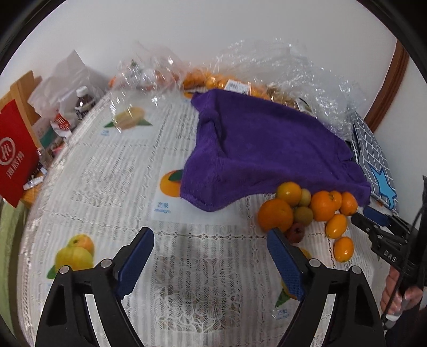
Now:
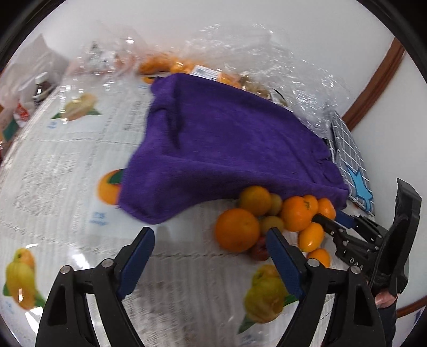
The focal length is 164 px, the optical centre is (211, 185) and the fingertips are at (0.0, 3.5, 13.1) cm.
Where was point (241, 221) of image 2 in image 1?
[278, 209]
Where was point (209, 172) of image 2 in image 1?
[253, 170]
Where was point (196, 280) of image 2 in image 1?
[243, 257]
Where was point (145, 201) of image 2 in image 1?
[203, 193]
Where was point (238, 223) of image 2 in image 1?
[276, 211]
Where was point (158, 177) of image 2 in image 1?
[213, 175]
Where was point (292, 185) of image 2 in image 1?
[319, 182]
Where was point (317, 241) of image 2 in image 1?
[341, 230]
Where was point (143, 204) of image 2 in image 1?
[202, 195]
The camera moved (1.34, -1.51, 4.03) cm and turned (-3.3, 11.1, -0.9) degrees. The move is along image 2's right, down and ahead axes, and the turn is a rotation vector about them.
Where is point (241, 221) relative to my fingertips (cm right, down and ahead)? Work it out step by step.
In image 1: (278, 209)
Lens distortion: small
Without the rotation = (278, 209) rotated by (3.3, -11.1, 0.9) degrees = (243, 199)
Shift in y = 199 − 221 = -22 px
Pixels from centre = 199 − 185 = 14 px
Depth = (focal length × move down − pixels from centre × move ahead) / shift = (164 × (-1.51) − 14 × 4.03) / (-22) = (-247.64 − 56.42) / (-22) = -304.06 / (-22) = 13.8 cm
Right of the camera = (x − centre x) × depth / focal length = (241 − 211) × 13.8 / 164 = 2.5 cm
Down from the camera = (y − centre y) × depth / focal length = (221 − 185) × 13.8 / 164 = 3.0 cm
From the fingertips = (right, down, depth) − fingertips = (2.5, 3.0, 13.8) − (0.0, 3.5, 13.1) = (2.5, -0.5, 0.7) cm
Is that point where the fingertips would close? maybe
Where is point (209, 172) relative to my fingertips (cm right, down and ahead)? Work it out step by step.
In image 1: (253, 170)
Lens distortion: small
Without the rotation = (253, 170) rotated by (3.3, -11.1, 0.9) degrees = (221, 161)
Shift in x = 221 − 209 = 12 px
Pixels from centre = 221 − 211 = 10 px
Depth = (focal length × move right − pixels from centre × move ahead) / shift = (164 × 1.34 − 10 × 4.03) / 12 = (219.76 − 40.3) / 12 = 179.46 / 12 = 15.0 cm
Right of the camera = (x − centre x) × depth / focal length = (209 − 211) × 15.0 / 164 = -0.2 cm
Down from the camera = (y − centre y) × depth / focal length = (172 − 185) × 15.0 / 164 = -1.2 cm
From the fingertips = (right, down, depth) − fingertips = (-0.2, -1.2, 15.0) − (0.0, 3.5, 13.1) = (-0.2, -4.7, 1.9) cm
Is that point where the fingertips would close? no
